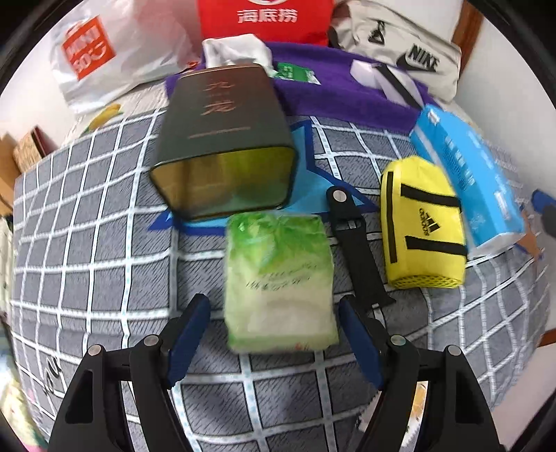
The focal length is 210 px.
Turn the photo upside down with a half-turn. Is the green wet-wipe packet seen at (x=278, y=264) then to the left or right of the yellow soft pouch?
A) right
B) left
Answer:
A
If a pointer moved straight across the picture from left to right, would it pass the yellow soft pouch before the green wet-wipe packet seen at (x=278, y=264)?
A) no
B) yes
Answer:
A
